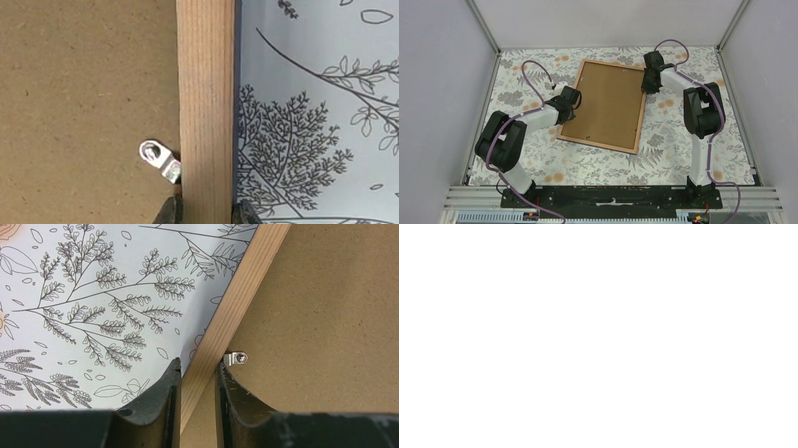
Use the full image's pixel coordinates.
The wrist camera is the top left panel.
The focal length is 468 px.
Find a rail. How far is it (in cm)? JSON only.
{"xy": [205, 12], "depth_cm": 12.5}
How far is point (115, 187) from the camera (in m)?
0.16
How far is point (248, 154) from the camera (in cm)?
15.3
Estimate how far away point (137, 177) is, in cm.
15.7
